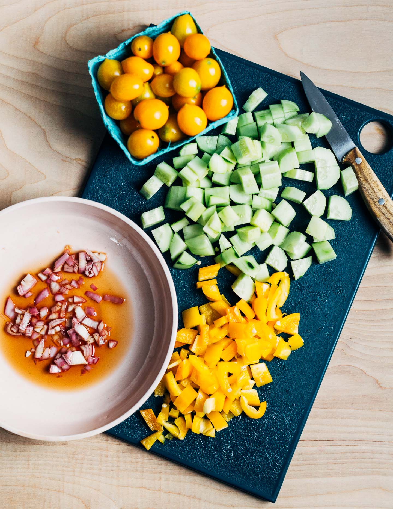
[request] For the blue cardboard berry basket, is its width over 5.3 cm?
[reply] Yes
[request] Please report the distance between the lens and the blue cardboard berry basket. [centimetres] A rough figure will do.
[reply] 46 cm
[request] Would the yellow cherry tomato seen at x=151, y=113 make it through a 1 cm-wide passage?
[reply] No
